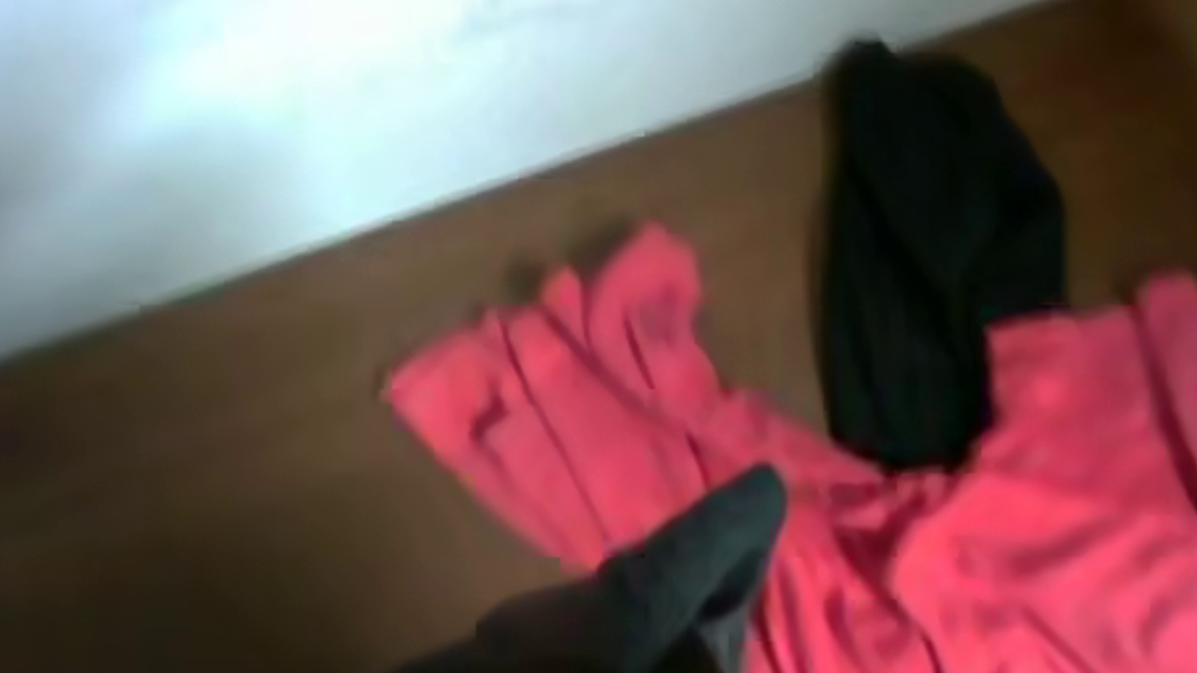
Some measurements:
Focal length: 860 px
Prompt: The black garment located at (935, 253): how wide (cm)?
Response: about 14.0 centimeters

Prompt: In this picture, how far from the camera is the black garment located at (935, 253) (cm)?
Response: about 49.9 centimeters

